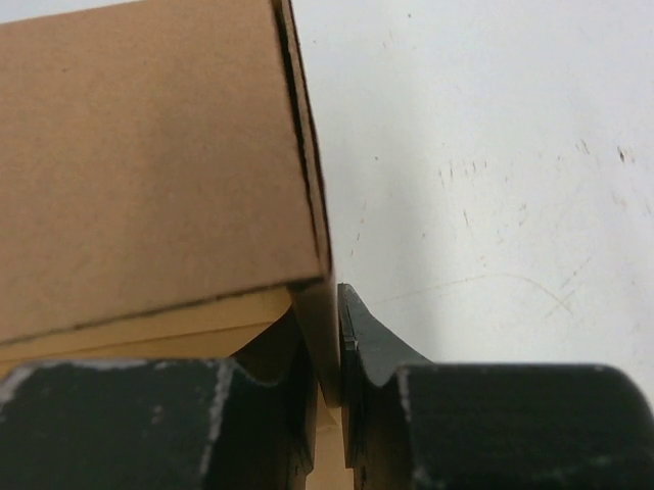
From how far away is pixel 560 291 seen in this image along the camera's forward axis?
225 mm

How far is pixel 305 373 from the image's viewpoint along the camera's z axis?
0.092m

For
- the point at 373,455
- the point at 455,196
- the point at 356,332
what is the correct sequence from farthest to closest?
1. the point at 455,196
2. the point at 356,332
3. the point at 373,455

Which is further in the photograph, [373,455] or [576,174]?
[576,174]

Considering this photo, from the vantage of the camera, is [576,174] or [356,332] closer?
[356,332]

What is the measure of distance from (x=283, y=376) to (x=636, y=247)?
0.247 m

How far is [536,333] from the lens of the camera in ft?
0.723

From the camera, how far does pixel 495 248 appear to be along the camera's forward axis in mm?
232

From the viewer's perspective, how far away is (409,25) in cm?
26.8

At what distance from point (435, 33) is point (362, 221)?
0.462 ft

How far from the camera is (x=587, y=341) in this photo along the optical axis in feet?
0.717

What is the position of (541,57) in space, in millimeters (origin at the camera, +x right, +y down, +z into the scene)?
(138, -125, 260)

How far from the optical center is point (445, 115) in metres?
0.252

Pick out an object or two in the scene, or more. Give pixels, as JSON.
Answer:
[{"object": "box", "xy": [143, 153]}]

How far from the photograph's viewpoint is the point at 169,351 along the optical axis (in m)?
0.210

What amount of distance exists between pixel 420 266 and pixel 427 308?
0.079 ft

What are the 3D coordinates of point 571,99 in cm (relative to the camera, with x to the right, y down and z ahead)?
(15.3, -9.5, 25.3)

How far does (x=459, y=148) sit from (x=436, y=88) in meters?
0.044
